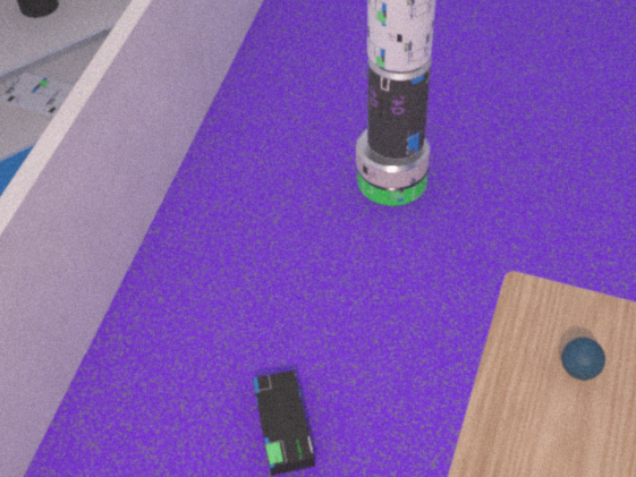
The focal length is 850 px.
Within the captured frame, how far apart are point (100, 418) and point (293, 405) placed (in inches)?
7.57

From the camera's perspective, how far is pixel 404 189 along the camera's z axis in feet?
3.236

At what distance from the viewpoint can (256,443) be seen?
82.0cm

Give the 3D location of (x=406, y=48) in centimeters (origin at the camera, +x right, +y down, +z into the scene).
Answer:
(8.7, -18.8, 84.2)

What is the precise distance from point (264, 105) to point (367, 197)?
0.217 m

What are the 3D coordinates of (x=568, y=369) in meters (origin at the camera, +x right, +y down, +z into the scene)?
(0.248, 0.130, 0.834)

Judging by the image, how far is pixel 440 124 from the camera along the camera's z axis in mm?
1100

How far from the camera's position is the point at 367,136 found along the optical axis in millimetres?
967

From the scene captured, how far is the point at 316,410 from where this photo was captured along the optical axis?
0.840 metres

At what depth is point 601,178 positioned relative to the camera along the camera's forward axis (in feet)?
3.375

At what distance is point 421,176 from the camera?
98.1 centimetres

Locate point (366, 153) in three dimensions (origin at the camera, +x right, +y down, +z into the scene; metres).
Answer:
(0.056, -0.097, 0.970)

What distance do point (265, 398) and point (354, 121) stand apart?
427 millimetres

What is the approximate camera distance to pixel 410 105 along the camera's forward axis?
2.948 feet

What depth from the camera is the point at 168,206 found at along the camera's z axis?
3.355 ft
